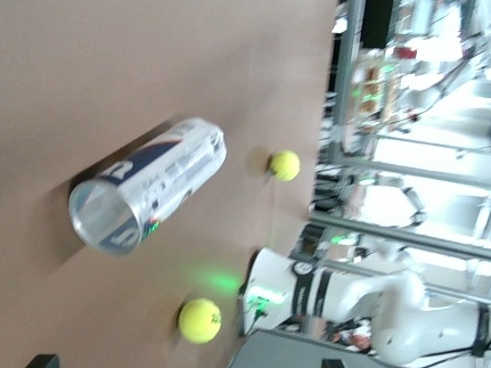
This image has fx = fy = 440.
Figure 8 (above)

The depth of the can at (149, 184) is 39 cm.
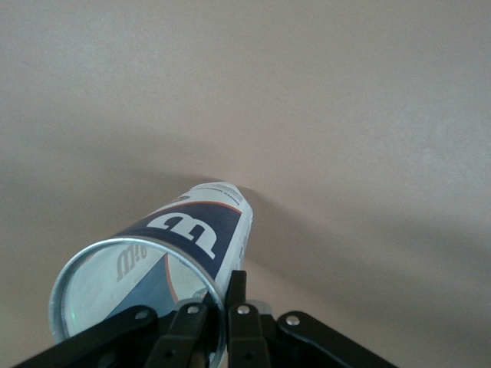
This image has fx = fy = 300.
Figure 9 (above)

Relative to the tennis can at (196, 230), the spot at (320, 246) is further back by 19 cm.
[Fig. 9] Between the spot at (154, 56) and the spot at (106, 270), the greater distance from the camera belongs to the spot at (154, 56).
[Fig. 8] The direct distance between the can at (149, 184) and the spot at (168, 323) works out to 33 cm.
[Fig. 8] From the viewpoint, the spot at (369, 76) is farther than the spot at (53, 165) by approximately 194 cm.
